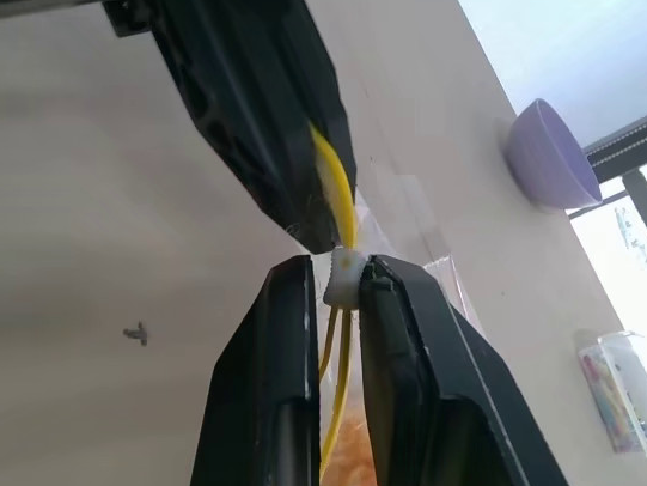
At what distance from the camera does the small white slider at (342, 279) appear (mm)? 93 millimetres
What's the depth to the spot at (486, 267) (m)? 0.381 metres
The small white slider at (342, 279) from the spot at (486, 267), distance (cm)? 31.3 centimetres
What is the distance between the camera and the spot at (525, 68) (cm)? 83.8 centimetres
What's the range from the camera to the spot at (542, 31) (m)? 0.820 metres
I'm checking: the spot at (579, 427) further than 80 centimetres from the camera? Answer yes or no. no
